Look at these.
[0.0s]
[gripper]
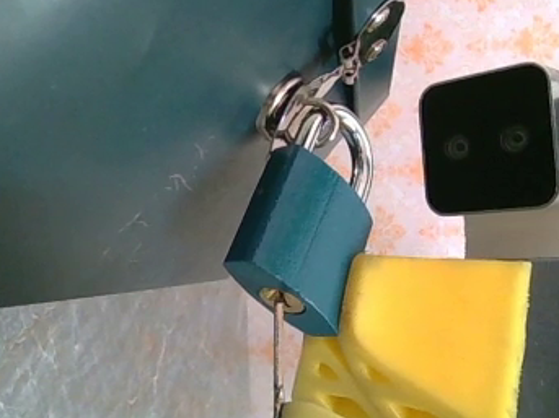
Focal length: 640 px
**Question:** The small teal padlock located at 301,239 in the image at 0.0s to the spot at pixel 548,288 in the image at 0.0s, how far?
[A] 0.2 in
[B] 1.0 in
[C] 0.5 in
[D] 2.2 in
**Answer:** D

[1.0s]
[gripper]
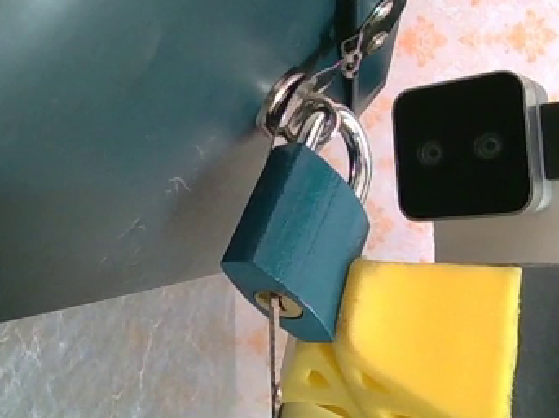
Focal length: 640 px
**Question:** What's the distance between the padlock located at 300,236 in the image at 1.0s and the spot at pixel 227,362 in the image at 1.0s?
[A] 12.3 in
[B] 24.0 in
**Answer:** B

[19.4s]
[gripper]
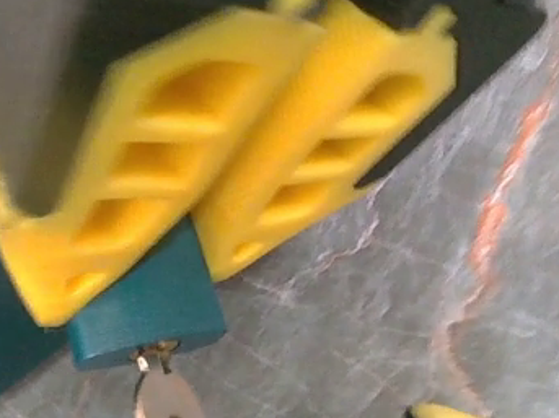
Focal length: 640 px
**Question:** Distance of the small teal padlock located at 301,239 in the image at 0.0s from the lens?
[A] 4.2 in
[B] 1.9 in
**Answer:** A

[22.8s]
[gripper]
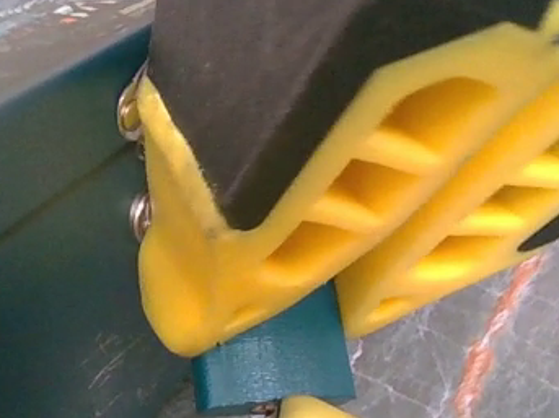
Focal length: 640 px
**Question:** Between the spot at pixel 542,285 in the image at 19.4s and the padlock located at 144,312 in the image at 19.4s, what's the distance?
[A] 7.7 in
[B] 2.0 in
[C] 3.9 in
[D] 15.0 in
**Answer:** C

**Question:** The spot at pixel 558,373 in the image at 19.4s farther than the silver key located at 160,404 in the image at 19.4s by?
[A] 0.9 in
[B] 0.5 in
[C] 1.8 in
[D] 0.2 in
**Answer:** C

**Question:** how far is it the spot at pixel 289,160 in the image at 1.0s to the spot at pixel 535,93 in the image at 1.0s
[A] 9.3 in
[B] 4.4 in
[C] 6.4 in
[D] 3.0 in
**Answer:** B

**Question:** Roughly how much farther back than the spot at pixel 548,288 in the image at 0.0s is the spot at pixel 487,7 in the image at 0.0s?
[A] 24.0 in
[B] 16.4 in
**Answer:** A

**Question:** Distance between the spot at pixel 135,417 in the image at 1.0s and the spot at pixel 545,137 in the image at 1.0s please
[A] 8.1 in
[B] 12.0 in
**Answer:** B

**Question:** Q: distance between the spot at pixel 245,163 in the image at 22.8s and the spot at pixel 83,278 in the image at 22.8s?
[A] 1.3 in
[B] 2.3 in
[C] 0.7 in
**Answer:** B

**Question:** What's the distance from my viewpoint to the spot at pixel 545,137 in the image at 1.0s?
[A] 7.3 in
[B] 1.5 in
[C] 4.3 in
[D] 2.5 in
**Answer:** A

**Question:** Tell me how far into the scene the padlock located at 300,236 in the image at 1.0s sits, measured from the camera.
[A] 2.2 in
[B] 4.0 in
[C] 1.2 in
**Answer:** B

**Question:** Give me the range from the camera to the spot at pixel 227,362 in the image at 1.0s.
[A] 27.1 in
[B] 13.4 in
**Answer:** A

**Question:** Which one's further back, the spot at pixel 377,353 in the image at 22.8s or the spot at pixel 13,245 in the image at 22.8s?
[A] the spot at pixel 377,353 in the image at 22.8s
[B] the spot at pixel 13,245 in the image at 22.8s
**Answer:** A

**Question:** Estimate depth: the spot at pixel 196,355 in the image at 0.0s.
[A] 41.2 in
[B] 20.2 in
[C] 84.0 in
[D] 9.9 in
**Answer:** B

